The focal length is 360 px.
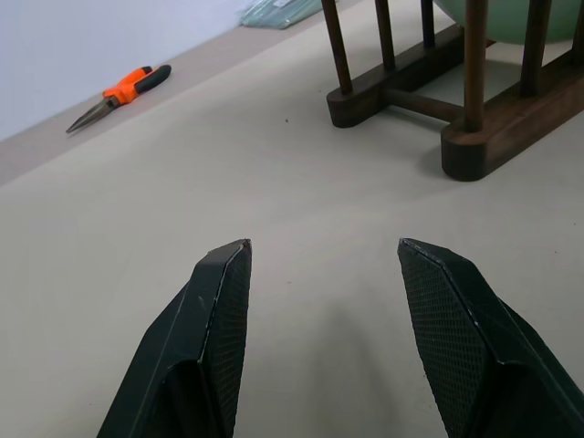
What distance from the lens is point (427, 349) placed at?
88 millimetres

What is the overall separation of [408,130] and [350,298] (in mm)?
122

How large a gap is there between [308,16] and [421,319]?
0.506 metres

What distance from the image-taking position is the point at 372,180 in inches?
7.15

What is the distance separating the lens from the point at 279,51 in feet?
1.333

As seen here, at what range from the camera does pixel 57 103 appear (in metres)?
0.512

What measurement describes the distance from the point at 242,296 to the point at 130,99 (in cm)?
43.8

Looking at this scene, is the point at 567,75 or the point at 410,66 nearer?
the point at 567,75

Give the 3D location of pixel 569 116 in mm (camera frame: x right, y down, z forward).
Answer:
(135, -51, 173)

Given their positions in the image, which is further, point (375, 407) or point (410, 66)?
point (410, 66)

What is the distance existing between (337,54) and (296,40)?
9.33 inches

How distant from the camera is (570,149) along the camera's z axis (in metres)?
0.158

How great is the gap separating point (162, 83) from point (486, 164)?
437 millimetres

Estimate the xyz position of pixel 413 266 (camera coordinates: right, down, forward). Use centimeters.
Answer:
(3.3, 1.3, 9.7)

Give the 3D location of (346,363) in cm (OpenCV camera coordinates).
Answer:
(1.7, 4.5, 11.1)

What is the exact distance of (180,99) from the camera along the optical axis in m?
0.389

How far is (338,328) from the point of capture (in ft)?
0.398

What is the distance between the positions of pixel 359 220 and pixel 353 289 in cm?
4.0

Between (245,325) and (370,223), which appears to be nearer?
(245,325)

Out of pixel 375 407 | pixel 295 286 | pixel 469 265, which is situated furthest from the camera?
pixel 295 286

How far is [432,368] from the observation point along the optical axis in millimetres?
83

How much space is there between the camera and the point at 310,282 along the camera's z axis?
141mm

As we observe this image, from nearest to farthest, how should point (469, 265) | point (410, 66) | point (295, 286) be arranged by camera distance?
point (469, 265) → point (295, 286) → point (410, 66)
